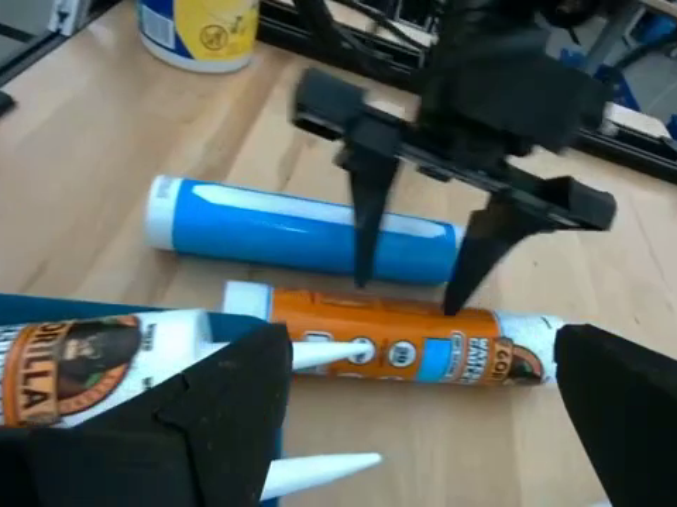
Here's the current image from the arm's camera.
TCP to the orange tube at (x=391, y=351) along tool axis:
13.0cm.
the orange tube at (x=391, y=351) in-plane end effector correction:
0.4cm left and 8.7cm down.
